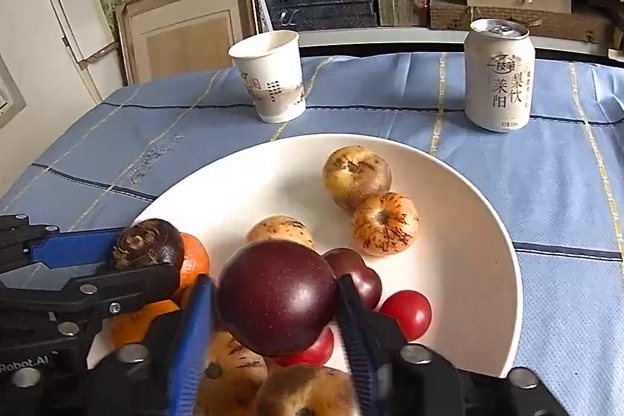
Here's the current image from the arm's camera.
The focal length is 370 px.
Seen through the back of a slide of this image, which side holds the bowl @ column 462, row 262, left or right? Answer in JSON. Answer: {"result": "left"}
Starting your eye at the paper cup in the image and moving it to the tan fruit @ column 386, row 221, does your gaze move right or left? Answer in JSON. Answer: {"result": "right"}
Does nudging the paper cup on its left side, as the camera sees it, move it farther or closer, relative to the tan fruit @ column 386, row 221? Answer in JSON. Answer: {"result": "closer"}
